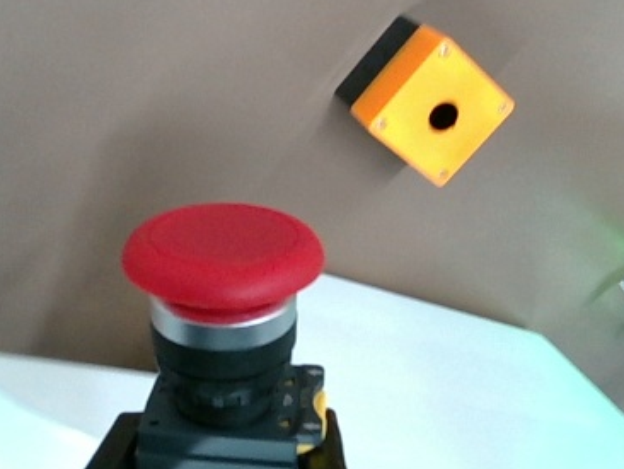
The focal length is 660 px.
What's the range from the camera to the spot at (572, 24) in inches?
19.7 inches

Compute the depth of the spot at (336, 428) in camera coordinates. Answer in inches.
5.9 inches

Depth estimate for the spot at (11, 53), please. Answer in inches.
15.0 inches

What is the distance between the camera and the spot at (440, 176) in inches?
17.9 inches

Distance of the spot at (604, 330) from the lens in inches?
28.2 inches

